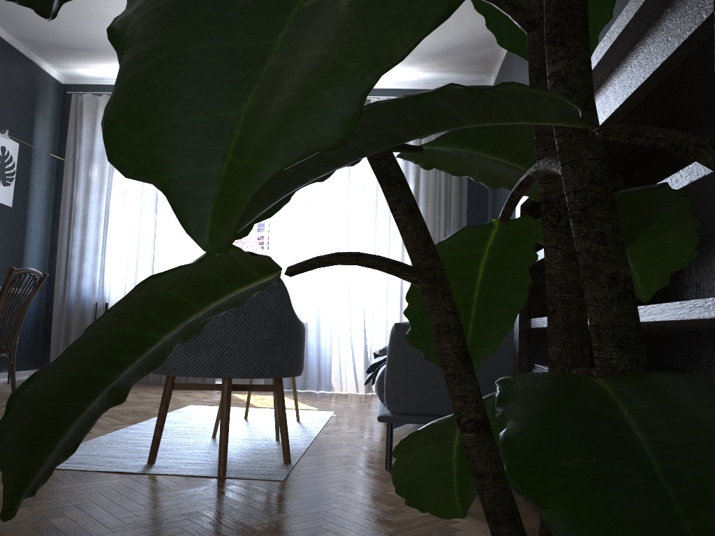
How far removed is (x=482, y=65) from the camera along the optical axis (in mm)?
5616

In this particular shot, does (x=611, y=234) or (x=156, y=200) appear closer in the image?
(x=611, y=234)

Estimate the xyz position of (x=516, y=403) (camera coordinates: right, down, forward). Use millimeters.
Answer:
(49, 39, 192)

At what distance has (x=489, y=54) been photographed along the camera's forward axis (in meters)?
5.39

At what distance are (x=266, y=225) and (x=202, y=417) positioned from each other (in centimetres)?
286

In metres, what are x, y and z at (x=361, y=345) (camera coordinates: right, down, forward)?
(0.03, 0.62, 5.63)

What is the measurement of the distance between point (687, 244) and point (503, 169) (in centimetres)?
17

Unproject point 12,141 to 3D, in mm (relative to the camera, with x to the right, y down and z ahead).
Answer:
(-2961, -1172, 5309)

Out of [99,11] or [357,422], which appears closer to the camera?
[357,422]

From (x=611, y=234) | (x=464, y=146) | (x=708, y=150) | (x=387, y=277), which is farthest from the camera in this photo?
(x=387, y=277)

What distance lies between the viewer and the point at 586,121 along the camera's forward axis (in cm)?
21

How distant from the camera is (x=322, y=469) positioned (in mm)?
2439

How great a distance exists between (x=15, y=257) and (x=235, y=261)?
6106 millimetres

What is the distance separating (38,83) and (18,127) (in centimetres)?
56

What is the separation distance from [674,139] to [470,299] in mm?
182

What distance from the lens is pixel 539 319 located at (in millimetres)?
2098

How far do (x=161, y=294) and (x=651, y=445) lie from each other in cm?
20

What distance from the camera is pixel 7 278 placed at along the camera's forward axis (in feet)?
10.2

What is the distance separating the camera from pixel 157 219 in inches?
232

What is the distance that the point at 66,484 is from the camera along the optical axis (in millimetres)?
2072

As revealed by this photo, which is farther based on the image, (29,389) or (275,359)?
(275,359)

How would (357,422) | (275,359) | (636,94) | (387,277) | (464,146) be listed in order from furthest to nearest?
(387,277) > (357,422) > (275,359) > (636,94) > (464,146)

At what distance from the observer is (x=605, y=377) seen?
23 cm
